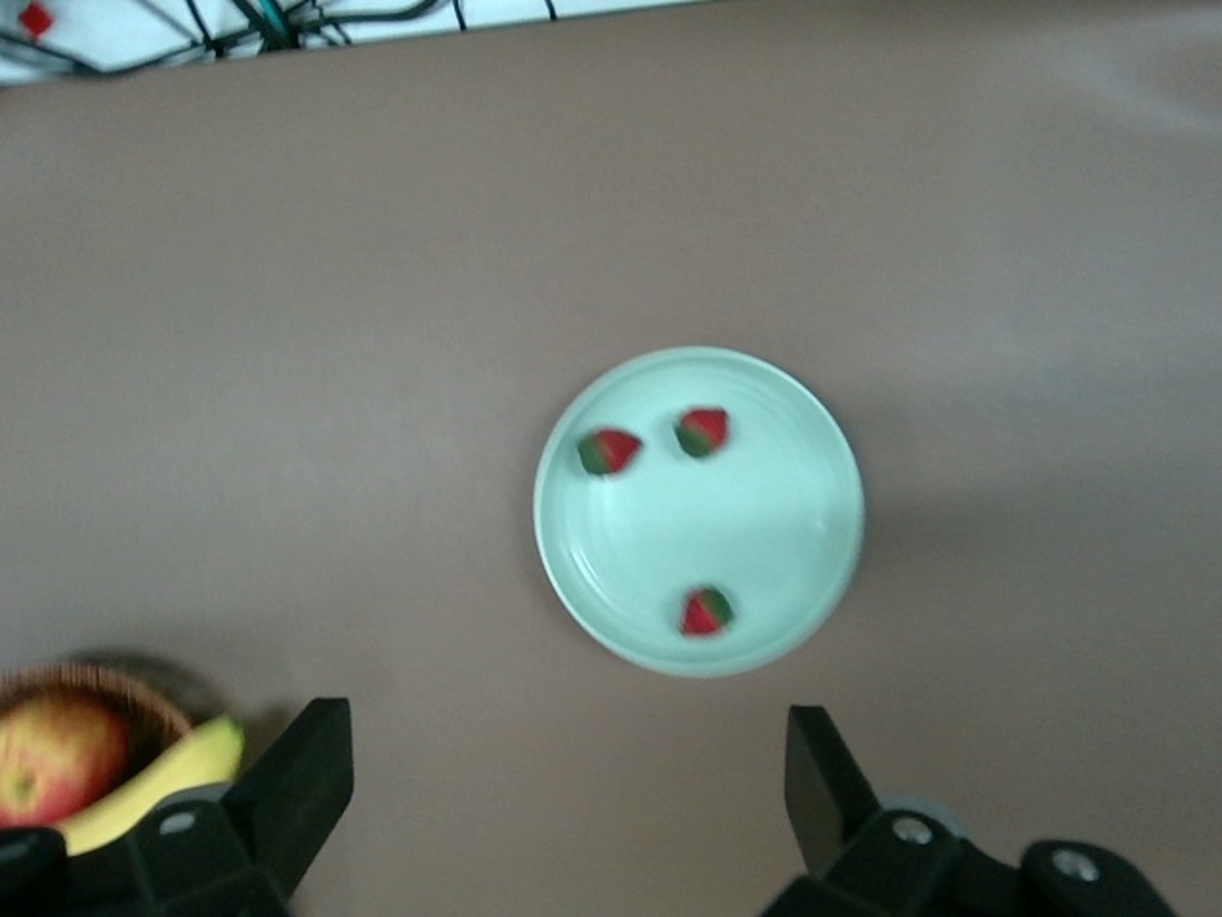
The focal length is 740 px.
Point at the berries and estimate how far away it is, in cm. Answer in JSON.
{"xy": [608, 449], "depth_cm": 44.5}
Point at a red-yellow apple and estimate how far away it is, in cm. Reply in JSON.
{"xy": [50, 751], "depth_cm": 42.2}
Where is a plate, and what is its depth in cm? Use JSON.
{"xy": [776, 518], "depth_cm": 47.2}
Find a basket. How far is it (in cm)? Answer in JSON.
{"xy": [132, 684], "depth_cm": 45.4}
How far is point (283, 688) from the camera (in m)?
0.486
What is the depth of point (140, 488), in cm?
48.2
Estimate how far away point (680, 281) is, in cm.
47.2
